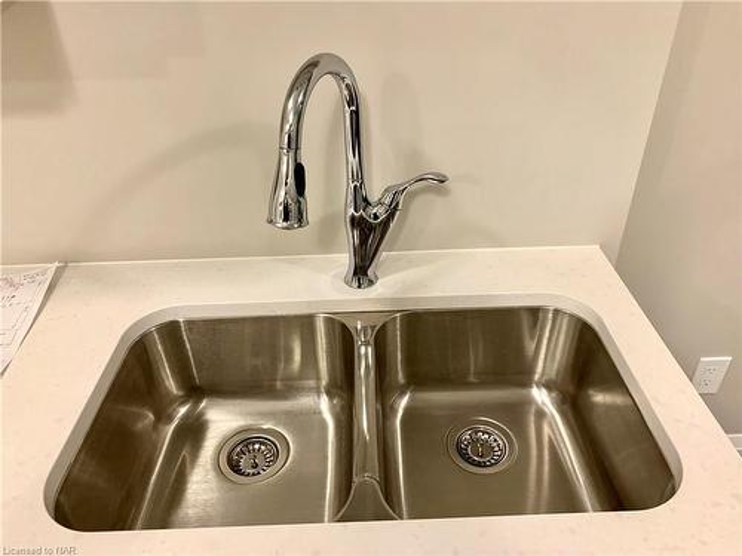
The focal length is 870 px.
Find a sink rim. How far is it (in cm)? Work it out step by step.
Position in the image: (350, 312)
Opposite edges: (101, 374), (622, 356)
Apparent size = sqrt((622 - 101)^2 + (374 - 356)^2) = 521 px
True size ≈ 75.2 cm
Depth = focal length * true size / apparent size = 870 * 75.2 / 521 = 125.6 cm
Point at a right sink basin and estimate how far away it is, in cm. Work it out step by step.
Position in the image: (508, 417)
Opposite edges: (377, 381), (665, 461)
Apparent size = sqrt((665 - 377)^2 + (461 - 381)^2) = 299 px
True size ≈ 44.4 cm
Depth = focal length * true size / apparent size = 870 * 44.4 / 299 = 129.2 cm
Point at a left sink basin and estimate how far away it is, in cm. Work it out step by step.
Position in the image: (220, 427)
Opposite edges: (57, 495), (350, 380)
Apparent size = sqrt((350 - 57)^2 + (495 - 380)^2) = 315 px
True size ≈ 46.7 cm
Depth = focal length * true size / apparent size = 870 * 46.7 / 315 = 129.0 cm
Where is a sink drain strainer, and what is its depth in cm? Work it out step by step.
Position in the image: (253, 455)
Opposite edges: (220, 467), (287, 442)
Apparent size = sqrt((287 - 220)^2 + (467 - 442)^2) = 72 px
True size ≈ 10.5 cm
Depth = focal length * true size / apparent size = 870 * 10.5 / 72 = 126.9 cm
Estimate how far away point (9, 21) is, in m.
1.169
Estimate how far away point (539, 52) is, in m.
1.219
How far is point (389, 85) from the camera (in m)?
1.237
